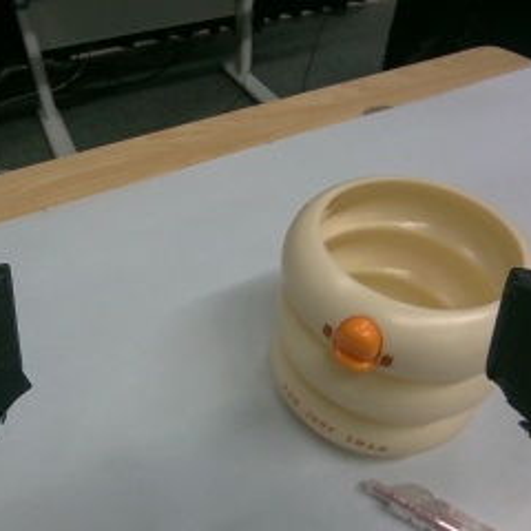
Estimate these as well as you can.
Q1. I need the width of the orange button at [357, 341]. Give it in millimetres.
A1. Looks like 17 mm.

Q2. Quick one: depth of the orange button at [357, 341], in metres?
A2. It's 0.168 m away.

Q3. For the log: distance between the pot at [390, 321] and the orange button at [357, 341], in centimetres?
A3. The distance is about 1.3 cm.

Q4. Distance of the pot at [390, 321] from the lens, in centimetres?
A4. Its depth is about 16.4 cm.

